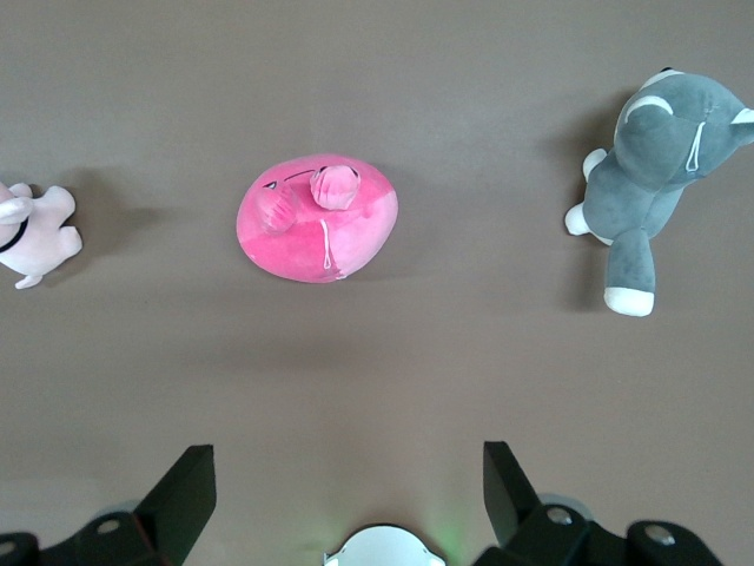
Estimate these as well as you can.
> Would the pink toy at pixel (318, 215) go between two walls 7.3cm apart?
no
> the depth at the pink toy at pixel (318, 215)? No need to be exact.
about 47cm
